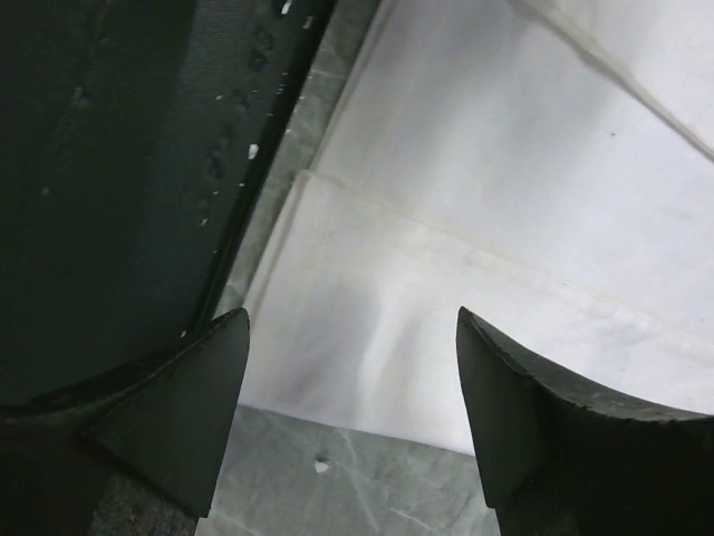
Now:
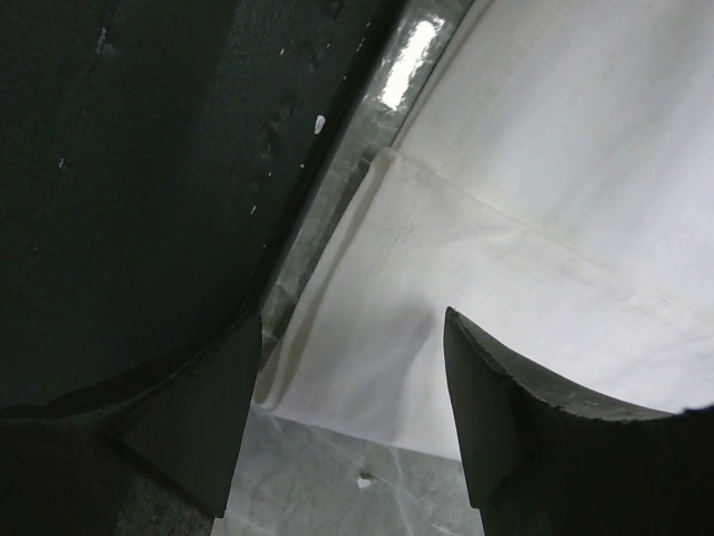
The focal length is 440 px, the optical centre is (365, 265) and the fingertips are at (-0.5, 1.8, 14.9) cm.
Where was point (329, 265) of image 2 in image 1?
[268, 266]
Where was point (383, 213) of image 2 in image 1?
[306, 222]
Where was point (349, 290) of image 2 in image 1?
[286, 287]
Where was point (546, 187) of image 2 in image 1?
[442, 194]
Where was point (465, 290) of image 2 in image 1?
[387, 284]
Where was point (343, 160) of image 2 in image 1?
[274, 179]
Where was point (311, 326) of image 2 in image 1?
[256, 319]
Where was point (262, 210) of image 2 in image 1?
[211, 222]
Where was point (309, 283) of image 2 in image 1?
[253, 282]
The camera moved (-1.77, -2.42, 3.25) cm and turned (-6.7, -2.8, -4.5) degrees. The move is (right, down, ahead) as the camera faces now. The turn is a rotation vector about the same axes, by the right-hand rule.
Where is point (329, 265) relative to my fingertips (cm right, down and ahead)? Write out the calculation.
In image 1: (268, 266)
Lens distortion: small
With the camera's turn undone = (268, 266) rotated by (6.7, 2.8, 4.5) degrees = (292, 208)
Parallax in y = 208 - 265 = -57 px
Pixels from centre = 208 - 265 = -57 px
Depth = (focal length * move down - pixels from centre * move ahead) / parallax = (440 * (-2.42) - (-57) * 3.25) / (-57) = (-1064.8 - (-185.25)) / (-57) = -879.55 / (-57) = 15.4 cm
Right of the camera = (x - centre x) * depth / focal length = (329 - 365) * 15.4 / 440 = -1.3 cm
Down from the camera = (y - centre y) * depth / focal length = (265 - 265) * 15.4 / 440 = 0.0 cm
From the fingertips = (right, down, depth) - fingertips = (-1.3, 0.0, 15.4) - (-0.5, 1.8, 14.9) = (-0.8, -1.8, 0.5) cm
Would closing now pinch that exact spot? no
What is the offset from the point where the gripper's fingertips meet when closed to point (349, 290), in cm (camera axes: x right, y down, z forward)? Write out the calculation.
In image 1: (286, 287)
Lens distortion: small
With the camera's turn undone = (286, 287) rotated by (6.7, 2.8, 4.5) degrees = (308, 230)
Parallax in y = 230 - 290 = -60 px
Pixels from centre = 230 - 265 = -35 px
Depth = (focal length * move down - pixels from centre * move ahead) / parallax = (440 * (-2.42) - (-35) * 3.25) / (-60) = (-1064.8 - (-113.75)) / (-60) = -951.05 / (-60) = 15.9 cm
Right of the camera = (x - centre x) * depth / focal length = (349 - 365) * 15.9 / 440 = -0.6 cm
Down from the camera = (y - centre y) * depth / focal length = (290 - 265) * 15.9 / 440 = 0.9 cm
From the fingertips = (right, down, depth) - fingertips = (-0.6, 0.9, 15.9) - (-0.5, 1.8, 14.9) = (-0.1, -0.9, 1.0) cm
Would closing now pinch that exact spot? maybe
